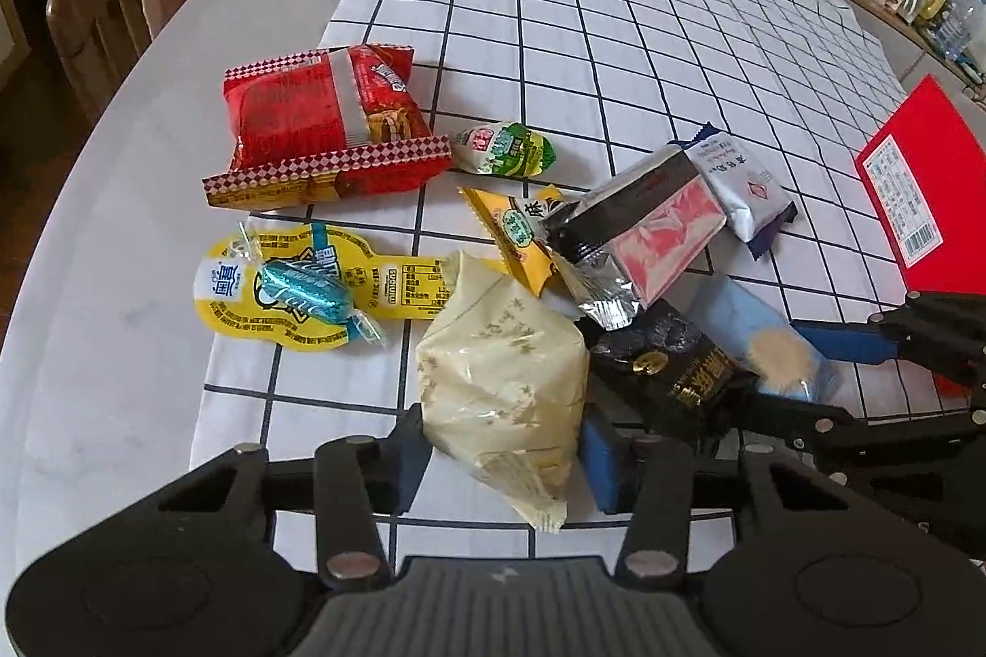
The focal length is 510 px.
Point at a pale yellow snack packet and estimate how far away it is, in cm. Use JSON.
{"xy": [501, 377], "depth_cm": 13.1}
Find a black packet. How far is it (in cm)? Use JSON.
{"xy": [665, 364], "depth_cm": 17.6}
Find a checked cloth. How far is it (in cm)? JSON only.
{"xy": [611, 32], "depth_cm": 33.4}
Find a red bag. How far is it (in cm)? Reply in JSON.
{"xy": [324, 120], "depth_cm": 18.9}
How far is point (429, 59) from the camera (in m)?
0.272
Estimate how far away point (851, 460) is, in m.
0.136
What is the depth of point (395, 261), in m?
0.192
